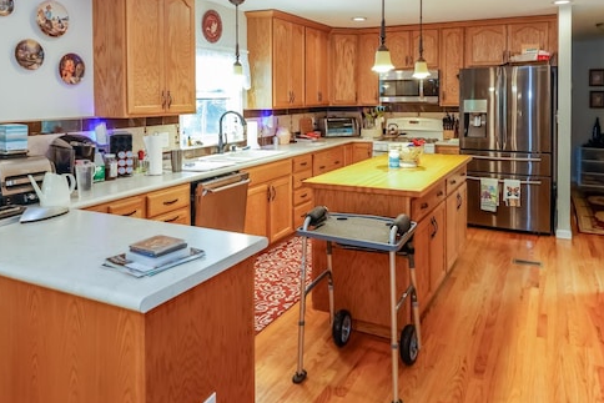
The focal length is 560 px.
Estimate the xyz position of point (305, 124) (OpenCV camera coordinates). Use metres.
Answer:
(0.03, -0.93, 6.70)

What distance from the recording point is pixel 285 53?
5.60m

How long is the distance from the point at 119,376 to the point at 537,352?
237cm

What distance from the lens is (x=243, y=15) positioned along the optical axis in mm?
5366

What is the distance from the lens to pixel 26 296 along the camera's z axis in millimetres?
1759

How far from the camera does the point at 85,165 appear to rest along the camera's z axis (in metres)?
3.15

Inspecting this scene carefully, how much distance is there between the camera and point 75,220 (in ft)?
7.91

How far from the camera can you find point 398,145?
13.8 feet

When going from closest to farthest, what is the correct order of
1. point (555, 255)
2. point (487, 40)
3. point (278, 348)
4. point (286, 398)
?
point (286, 398)
point (278, 348)
point (555, 255)
point (487, 40)

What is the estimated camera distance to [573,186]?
8.59 metres

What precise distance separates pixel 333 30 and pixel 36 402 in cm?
571

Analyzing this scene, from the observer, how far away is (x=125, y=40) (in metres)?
3.50

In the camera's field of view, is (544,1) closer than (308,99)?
Yes

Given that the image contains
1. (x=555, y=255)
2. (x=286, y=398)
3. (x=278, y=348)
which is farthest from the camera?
(x=555, y=255)

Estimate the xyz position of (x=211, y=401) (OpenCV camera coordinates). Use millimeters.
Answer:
(-303, 664, 1865)

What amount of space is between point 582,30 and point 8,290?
747 centimetres

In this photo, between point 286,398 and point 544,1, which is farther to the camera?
point 544,1

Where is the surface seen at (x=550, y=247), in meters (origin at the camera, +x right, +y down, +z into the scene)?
(2.26, 0.42, 5.26)

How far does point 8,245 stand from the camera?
6.48 feet

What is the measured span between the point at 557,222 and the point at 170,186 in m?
3.97

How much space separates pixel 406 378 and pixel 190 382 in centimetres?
140

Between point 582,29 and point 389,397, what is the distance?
621 cm

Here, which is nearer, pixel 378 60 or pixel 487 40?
pixel 378 60
